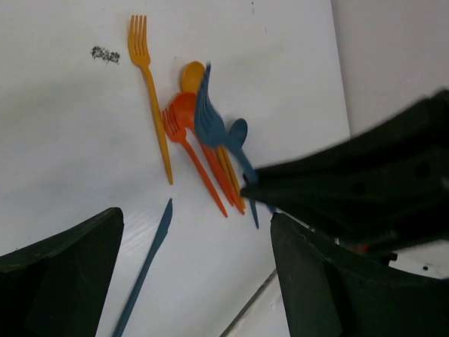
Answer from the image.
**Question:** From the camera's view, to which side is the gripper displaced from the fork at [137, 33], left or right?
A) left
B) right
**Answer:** B)

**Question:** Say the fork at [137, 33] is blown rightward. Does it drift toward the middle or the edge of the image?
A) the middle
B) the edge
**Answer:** A)

